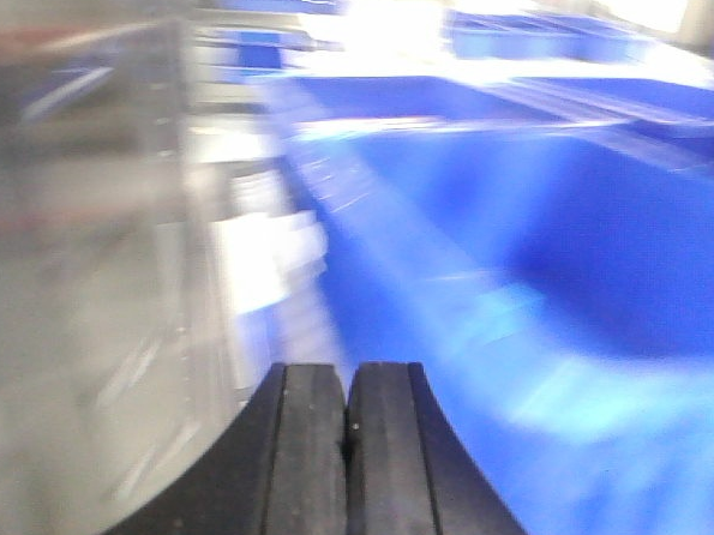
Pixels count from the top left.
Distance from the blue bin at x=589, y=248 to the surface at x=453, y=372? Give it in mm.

They're about 415mm apart.

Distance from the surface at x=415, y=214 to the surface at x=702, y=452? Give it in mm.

They're about 377mm apart.

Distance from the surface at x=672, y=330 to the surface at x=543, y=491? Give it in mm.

They're about 375mm apart.

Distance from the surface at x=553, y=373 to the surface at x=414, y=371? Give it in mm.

They're about 131mm apart.

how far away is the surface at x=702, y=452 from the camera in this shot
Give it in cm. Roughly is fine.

The surface at x=702, y=452 sits about 24cm away.

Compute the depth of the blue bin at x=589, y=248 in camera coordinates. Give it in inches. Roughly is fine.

Estimated at 24in.

